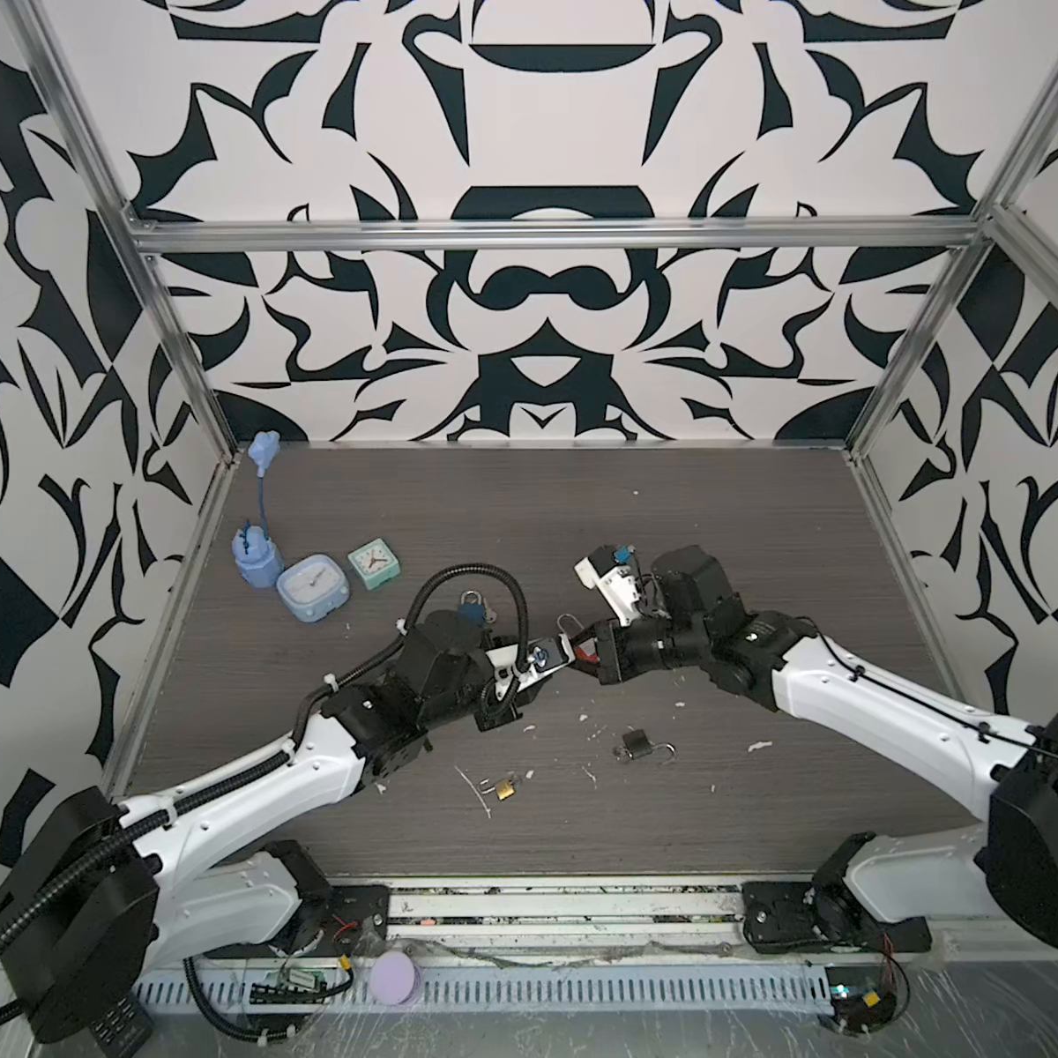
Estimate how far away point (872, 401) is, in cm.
121.2
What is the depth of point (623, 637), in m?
0.720
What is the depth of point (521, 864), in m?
0.798
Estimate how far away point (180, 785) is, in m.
0.476
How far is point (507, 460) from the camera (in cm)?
128.9
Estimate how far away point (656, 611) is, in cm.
70.6
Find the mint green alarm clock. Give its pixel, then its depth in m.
(375, 560), 1.049 m
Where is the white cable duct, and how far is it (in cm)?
(171, 991), 71.2 cm
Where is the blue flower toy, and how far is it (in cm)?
(258, 562), 99.9 cm
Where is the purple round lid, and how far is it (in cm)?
(391, 972), 64.5 cm
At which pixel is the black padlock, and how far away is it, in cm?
(637, 743), 88.5 cm
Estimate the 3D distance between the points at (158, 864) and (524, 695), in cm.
37.7
